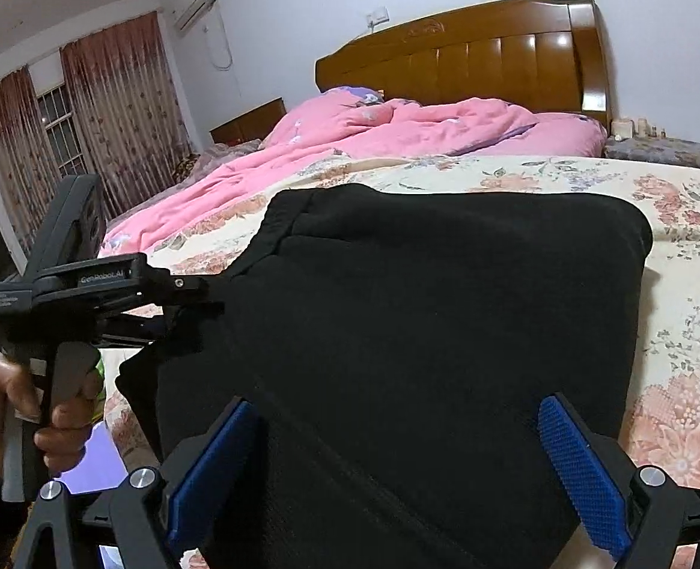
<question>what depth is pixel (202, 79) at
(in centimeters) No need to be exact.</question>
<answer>It's roughly 341 centimeters from the lens.</answer>
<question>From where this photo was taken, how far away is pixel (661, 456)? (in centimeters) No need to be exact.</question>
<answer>I'd estimate 10 centimeters.</answer>
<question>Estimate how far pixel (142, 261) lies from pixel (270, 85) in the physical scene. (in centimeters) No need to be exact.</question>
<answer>Best guess: 313 centimeters.</answer>
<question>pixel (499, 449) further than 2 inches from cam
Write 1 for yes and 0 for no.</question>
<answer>1</answer>
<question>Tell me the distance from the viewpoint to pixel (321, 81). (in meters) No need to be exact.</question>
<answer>I'd say 2.27 meters.</answer>
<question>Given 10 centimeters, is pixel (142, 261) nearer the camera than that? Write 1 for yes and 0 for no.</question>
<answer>0</answer>
